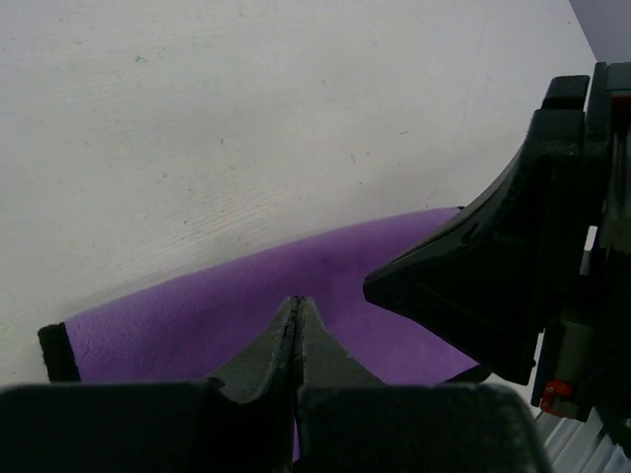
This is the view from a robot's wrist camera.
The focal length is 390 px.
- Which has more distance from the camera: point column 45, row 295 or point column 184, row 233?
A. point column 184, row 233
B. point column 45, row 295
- A. point column 184, row 233
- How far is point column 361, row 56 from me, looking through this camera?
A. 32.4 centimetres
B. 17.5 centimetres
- A. 32.4 centimetres
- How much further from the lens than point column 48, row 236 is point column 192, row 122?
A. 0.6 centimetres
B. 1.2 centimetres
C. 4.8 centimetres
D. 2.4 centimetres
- C. 4.8 centimetres
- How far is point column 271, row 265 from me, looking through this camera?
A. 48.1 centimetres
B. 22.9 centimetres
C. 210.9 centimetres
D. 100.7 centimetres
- B. 22.9 centimetres
